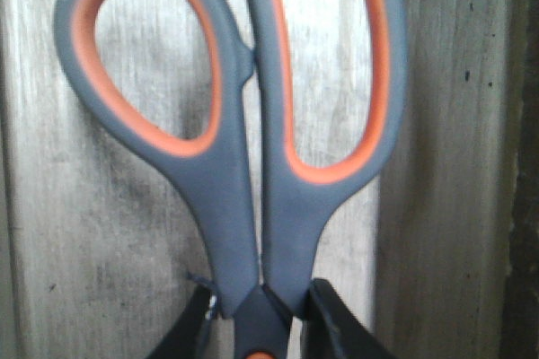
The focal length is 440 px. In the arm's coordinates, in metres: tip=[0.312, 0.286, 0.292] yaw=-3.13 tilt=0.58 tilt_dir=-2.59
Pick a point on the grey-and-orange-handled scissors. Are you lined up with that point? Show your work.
Grey-and-orange-handled scissors: pixel (207, 167)
Going straight down, the gripper lands at: (257, 315)
Error right in the image ≈ -0.015 m
Error up in the image ≈ 0.039 m
Image right, in the arm's axes = (cos(yaw), sin(yaw)) = (cos(-3.13), sin(-3.13)) = (-1.000, -0.012)
Image up, in the arm's axes = (-sin(yaw), cos(yaw)) = (0.012, -1.000)
Move = error right × image right + error up × image up = -0.015 × (-1.000, -0.012) + 0.039 × (0.012, -1.000) = (0.015, -0.039) m
Target = tip + move = (0.312, 0.286) + (0.015, -0.039) = (0.327, 0.247) m
Length of the move = √(0.015² + (-0.039)²) = 0.042 m
Lined up (within 0.02 m)? 0.042 ≥ 0.02, so no
